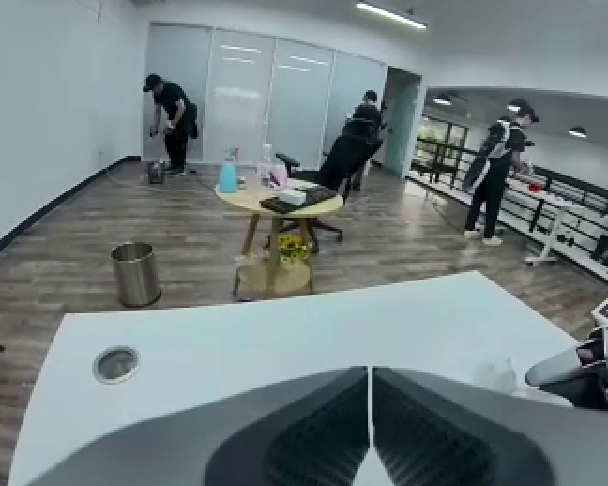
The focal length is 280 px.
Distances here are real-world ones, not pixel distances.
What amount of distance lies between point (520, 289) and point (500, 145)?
5.352 ft

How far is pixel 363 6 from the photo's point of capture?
341.0 cm

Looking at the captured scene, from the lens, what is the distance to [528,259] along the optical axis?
2479 millimetres

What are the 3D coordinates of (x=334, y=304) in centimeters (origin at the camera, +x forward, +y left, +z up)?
(53.1, -5.6, -11.8)

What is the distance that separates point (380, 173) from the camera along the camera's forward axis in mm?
6034

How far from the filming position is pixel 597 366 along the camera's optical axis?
206 millimetres

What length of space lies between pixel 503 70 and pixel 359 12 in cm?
289.1

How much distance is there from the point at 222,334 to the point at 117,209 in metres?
3.041

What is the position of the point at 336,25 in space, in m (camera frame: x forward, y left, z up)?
(4.398, -0.428, 3.989)

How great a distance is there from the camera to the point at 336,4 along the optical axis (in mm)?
4227

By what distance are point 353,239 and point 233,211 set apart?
132.6 cm

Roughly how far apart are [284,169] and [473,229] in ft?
8.863

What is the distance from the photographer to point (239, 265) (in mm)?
1560

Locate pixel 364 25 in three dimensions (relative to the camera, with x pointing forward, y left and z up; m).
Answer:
(4.449, -0.971, 4.130)

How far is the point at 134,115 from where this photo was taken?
176.25 inches

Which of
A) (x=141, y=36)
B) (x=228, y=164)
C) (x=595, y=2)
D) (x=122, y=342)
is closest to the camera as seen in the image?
(x=122, y=342)

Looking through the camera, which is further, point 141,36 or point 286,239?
point 141,36

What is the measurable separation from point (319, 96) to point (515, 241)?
4.166 meters

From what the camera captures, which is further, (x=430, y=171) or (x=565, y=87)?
(x=430, y=171)

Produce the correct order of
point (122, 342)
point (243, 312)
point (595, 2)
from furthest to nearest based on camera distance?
point (595, 2) > point (243, 312) > point (122, 342)

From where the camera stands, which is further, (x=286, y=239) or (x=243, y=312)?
(x=286, y=239)

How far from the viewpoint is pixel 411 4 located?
4017 mm

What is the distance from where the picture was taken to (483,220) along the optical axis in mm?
3305
